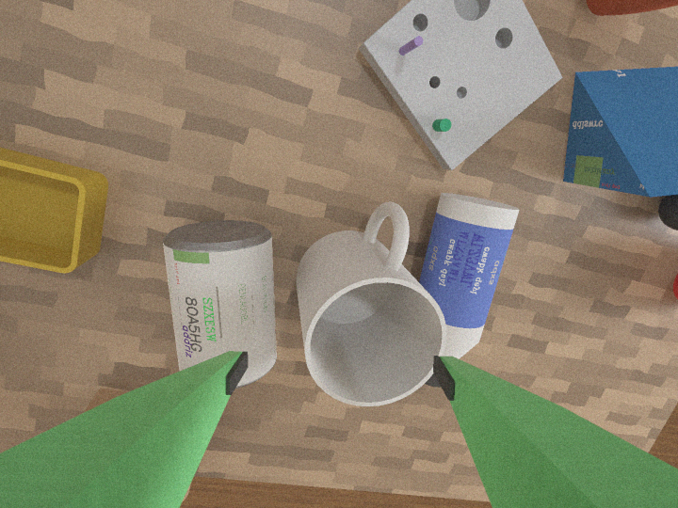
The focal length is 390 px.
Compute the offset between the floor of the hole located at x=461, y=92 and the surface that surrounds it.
Around 0.007 m
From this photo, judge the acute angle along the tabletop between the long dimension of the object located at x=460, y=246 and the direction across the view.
Around 80°
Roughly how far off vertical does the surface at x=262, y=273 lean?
Around 35°
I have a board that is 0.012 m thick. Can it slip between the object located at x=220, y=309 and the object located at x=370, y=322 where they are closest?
Yes
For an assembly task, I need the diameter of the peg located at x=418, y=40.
Around 0.006 m
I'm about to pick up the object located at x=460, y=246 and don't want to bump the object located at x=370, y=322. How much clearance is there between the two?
Around 0.012 m
